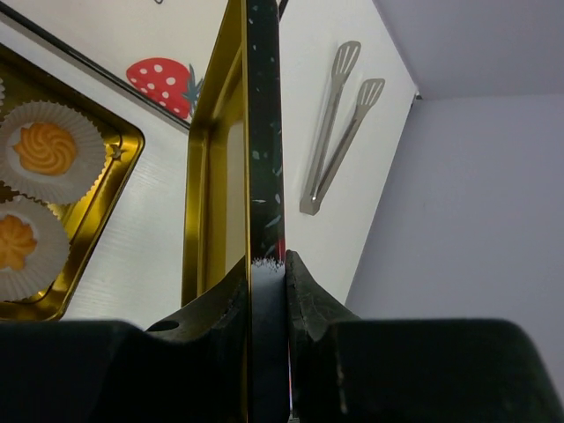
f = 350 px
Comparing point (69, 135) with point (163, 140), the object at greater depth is point (163, 140).
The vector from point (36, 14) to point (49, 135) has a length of 9.0 cm.
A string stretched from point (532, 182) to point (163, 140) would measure 62.6 cm.
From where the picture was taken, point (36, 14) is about 26.2 cm away.
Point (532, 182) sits 61.6 cm from the camera.
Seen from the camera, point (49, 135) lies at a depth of 27.1 cm.
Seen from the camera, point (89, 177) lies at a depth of 28.6 cm.
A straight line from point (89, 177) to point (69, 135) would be 3.8 cm long.
